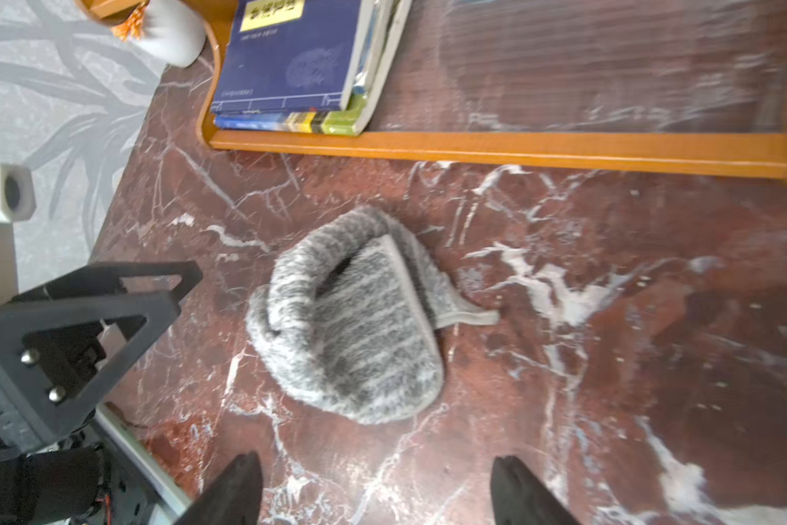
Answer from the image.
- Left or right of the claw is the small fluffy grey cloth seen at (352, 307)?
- left
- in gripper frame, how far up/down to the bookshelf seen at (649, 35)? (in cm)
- 11.4 centimeters up
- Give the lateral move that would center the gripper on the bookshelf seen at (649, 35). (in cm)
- 17.7 centimeters to the right
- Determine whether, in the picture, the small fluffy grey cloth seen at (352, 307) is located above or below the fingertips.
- above
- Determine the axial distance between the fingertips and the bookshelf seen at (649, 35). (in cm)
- ~20.6 centimeters
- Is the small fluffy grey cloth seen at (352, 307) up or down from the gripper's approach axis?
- down
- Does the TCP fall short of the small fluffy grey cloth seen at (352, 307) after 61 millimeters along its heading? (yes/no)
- yes
